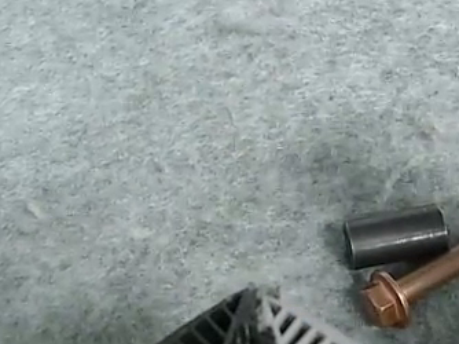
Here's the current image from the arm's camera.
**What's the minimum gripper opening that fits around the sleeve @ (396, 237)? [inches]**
0.7 inches

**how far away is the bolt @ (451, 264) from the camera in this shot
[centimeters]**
20.3 centimeters

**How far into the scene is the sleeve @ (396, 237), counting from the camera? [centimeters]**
20.6 centimeters

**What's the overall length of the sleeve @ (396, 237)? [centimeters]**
3.4 centimeters

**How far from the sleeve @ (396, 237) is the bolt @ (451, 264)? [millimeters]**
20 millimeters

